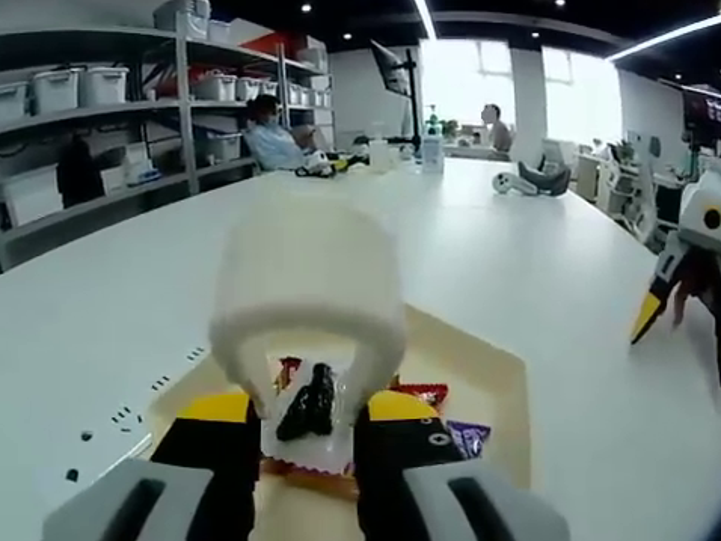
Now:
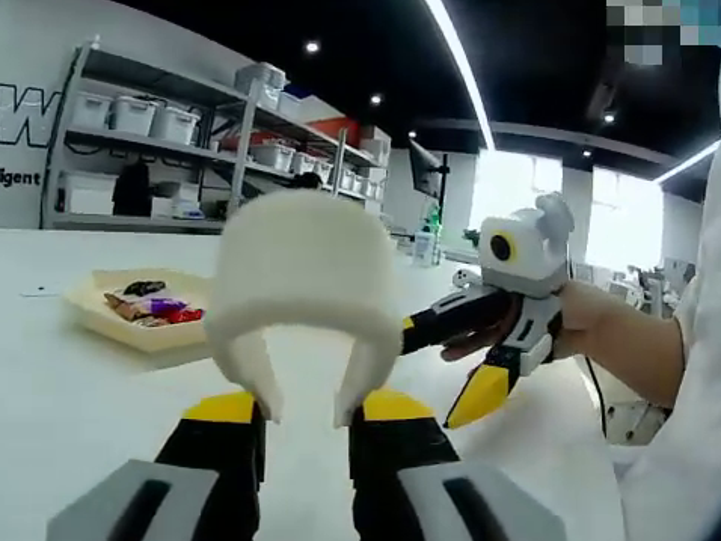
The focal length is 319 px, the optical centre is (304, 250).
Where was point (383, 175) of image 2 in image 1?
[327, 82]
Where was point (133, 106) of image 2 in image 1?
[53, 80]
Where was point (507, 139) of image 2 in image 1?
[449, 27]
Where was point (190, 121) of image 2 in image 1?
[120, 76]
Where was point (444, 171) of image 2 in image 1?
[410, 66]
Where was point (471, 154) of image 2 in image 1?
[411, 45]
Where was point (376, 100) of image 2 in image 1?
[306, 9]
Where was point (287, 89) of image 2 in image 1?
[213, 16]
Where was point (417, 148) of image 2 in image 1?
[379, 48]
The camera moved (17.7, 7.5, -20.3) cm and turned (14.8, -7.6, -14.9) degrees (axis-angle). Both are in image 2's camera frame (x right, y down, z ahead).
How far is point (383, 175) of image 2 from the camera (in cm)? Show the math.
In image 1: (327, 82)
Lens distortion: too large to triangulate
Depth by eye ≈ 496.1 cm
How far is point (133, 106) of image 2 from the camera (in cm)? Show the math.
In image 1: (53, 80)
Lens distortion: too large to triangulate
Depth by eye ≈ 171.5 cm
